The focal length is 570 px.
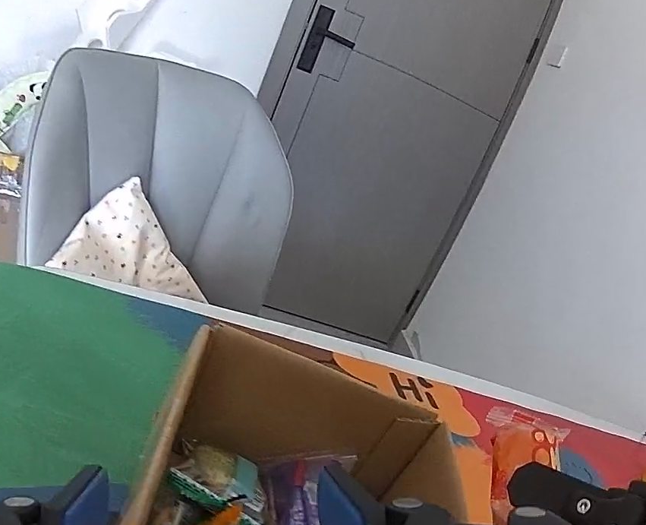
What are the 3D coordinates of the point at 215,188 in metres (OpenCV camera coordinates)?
(-0.168, -0.121, 0.892)

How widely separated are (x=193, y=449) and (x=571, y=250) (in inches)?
54.29

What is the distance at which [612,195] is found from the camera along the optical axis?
1.33m

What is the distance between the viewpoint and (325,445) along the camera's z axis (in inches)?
12.40

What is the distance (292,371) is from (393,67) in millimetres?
1642

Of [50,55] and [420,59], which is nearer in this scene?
[50,55]

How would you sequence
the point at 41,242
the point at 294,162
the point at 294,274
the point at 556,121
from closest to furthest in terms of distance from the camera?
the point at 41,242 < the point at 556,121 < the point at 294,162 < the point at 294,274

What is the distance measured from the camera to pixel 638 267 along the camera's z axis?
3.882 ft

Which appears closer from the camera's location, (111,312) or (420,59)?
(111,312)

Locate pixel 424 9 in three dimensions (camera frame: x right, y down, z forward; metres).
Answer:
(0.356, -0.821, 1.694)

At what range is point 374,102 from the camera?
5.914ft

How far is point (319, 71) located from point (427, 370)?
1.36 meters

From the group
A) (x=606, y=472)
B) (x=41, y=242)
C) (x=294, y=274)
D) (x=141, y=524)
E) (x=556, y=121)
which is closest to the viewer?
(x=141, y=524)

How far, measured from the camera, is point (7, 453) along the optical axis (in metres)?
0.27

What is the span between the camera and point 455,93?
6.003 ft

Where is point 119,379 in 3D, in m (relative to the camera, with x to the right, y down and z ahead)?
(-0.139, 0.080, 0.366)

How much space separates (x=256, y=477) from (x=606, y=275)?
1.25 meters

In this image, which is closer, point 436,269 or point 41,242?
point 41,242

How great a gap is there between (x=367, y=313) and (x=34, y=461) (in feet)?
6.24

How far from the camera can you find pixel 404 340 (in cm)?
210.8

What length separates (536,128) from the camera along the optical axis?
5.684 feet

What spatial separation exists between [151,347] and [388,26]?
1.57 meters

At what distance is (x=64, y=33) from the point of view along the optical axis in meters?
1.53
